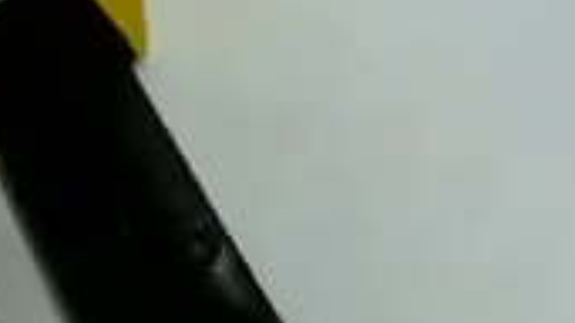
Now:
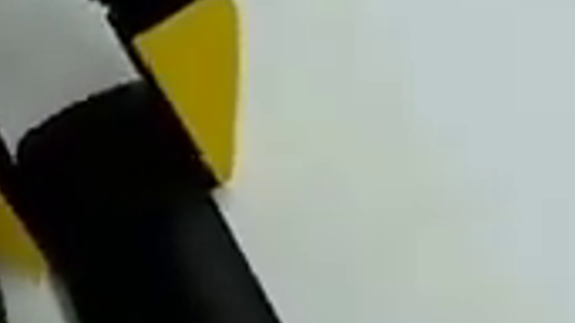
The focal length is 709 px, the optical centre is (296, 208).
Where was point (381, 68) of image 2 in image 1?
out of view
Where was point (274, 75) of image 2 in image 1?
out of view
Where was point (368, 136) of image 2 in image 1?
[294, 18]
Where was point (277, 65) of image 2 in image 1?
out of view
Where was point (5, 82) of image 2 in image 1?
out of view
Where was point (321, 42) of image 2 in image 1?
out of view
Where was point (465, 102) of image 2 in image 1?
out of view
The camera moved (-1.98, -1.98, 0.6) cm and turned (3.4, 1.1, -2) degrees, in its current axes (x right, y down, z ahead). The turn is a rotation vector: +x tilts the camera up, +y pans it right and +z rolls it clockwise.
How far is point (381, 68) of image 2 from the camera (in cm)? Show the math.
Same point in image 1: out of view, so can't triangulate
Depth ~ 17.7 cm
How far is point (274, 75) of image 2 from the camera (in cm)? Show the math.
Same point in image 1: out of view, so can't triangulate
Depth ~ 17.7 cm
